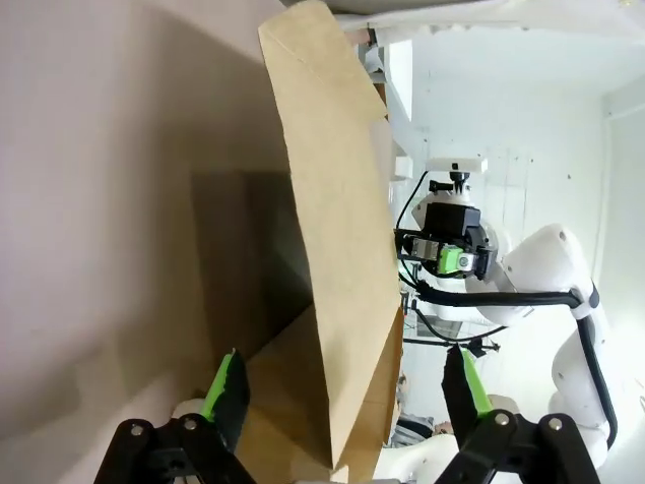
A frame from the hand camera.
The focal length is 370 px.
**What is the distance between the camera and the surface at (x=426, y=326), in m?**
2.40 m.

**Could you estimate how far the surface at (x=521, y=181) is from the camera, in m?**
2.81 m.

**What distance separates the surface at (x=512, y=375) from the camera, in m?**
3.16 m.

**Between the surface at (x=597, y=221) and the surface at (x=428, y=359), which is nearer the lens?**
The surface at (x=597, y=221).

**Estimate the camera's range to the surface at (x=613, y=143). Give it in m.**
2.35 m.

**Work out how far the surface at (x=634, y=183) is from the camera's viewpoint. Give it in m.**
2.06 m.

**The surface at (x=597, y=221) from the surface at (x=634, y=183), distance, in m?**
0.62 m.

